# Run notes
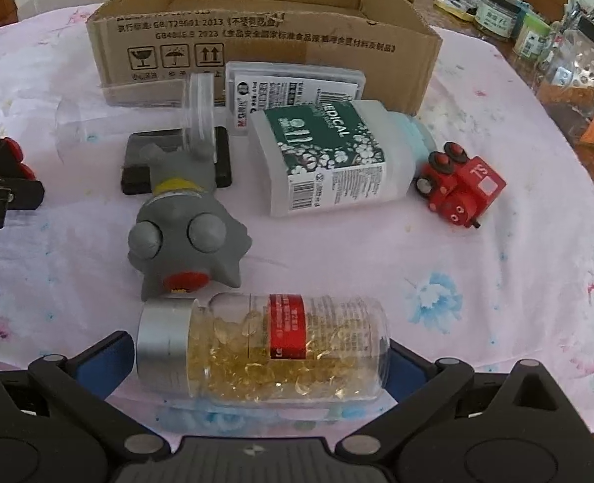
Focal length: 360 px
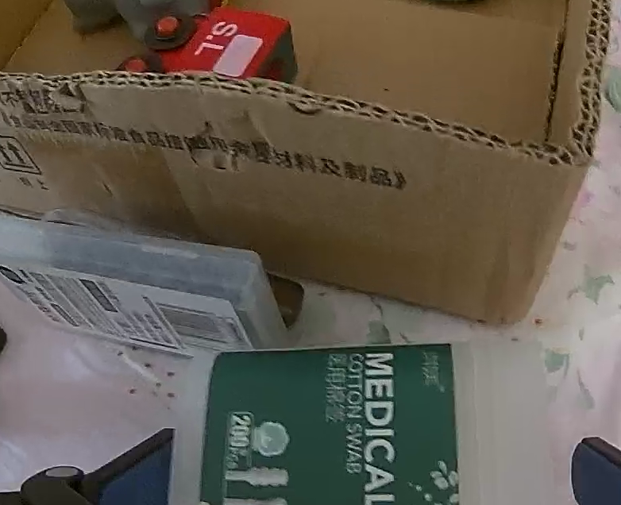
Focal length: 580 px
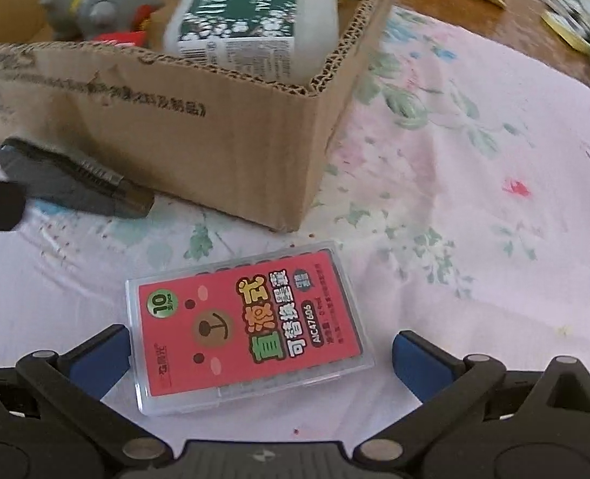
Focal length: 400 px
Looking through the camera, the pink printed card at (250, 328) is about 14.7 centimetres away.
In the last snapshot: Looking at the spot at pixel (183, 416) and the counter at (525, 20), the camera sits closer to the spot at pixel (183, 416).
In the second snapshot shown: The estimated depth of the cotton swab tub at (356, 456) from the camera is 11.7 centimetres.
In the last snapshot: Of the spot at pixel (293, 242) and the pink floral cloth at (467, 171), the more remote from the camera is the pink floral cloth at (467, 171).
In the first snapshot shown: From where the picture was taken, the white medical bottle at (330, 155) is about 18.6 centimetres away.
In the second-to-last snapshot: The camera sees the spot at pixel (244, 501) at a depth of 11.4 centimetres.
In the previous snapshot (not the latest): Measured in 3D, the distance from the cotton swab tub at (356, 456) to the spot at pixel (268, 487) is 1.9 centimetres.
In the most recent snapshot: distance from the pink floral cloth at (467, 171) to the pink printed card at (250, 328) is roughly 14.8 centimetres
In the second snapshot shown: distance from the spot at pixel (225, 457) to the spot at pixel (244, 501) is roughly 1.1 centimetres
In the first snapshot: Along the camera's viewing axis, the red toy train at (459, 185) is 21.7 centimetres out.
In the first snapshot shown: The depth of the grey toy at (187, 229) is 15.6 centimetres.
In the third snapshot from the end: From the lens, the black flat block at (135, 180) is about 20.3 centimetres away.
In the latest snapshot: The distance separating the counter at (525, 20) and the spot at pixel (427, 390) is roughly 45.7 centimetres.
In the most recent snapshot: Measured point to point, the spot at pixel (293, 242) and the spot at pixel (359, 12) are 10.5 centimetres apart.
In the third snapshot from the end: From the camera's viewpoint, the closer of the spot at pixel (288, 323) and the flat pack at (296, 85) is the spot at pixel (288, 323).
